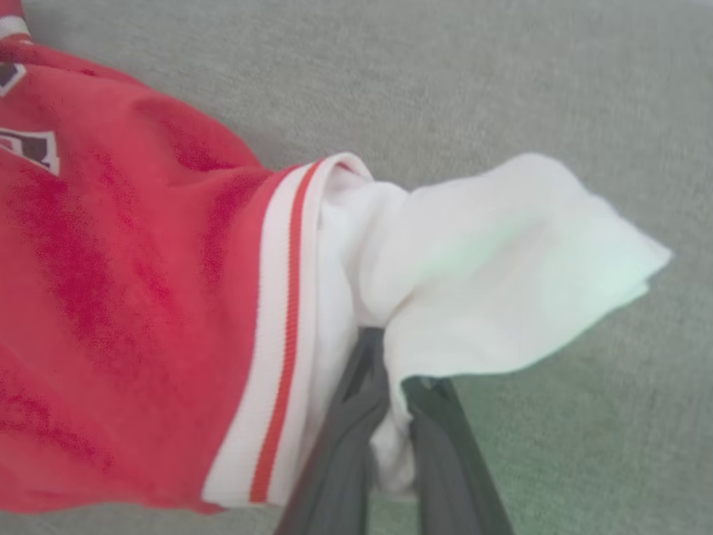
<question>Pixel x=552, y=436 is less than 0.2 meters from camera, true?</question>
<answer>Yes</answer>
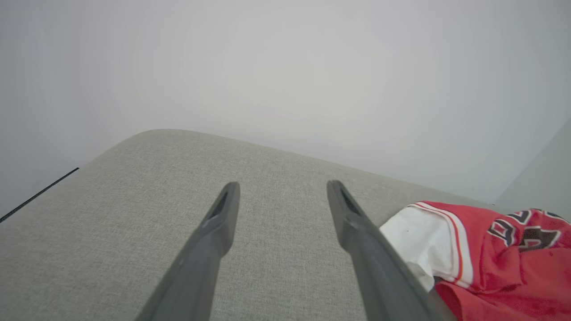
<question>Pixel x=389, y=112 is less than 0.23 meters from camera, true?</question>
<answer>No</answer>
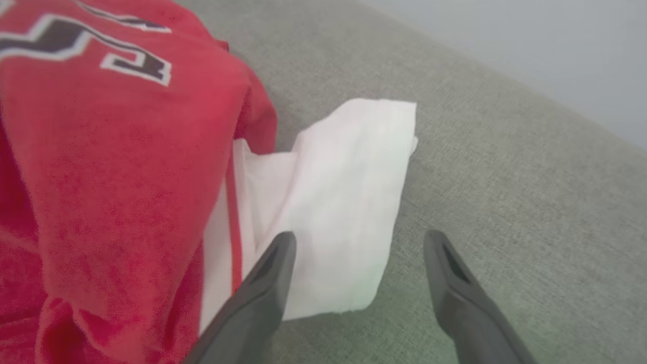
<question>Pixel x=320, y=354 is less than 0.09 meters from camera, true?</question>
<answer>No</answer>
